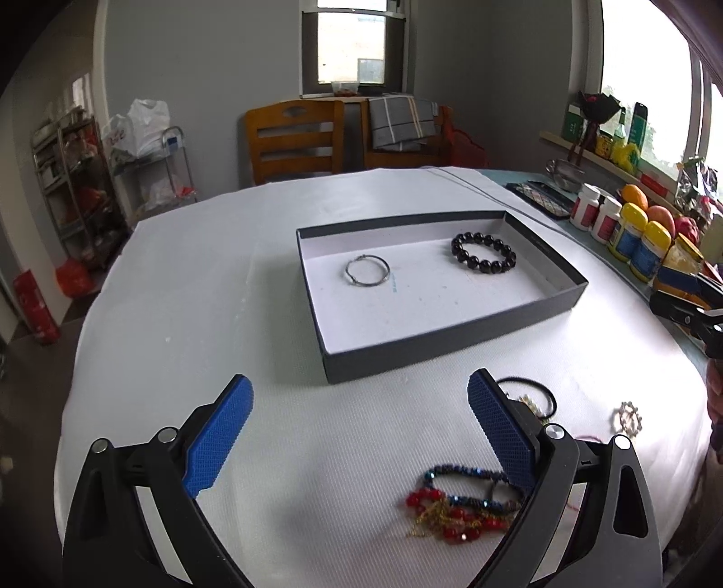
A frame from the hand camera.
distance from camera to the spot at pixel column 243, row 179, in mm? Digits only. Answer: 1115
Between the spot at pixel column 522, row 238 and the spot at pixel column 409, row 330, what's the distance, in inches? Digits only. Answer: 9
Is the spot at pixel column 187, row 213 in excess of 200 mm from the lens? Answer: Yes
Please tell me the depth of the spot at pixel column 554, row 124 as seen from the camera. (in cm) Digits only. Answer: 73
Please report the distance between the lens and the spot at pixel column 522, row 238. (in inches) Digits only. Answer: 13
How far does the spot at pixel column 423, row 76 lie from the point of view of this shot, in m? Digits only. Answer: 0.99
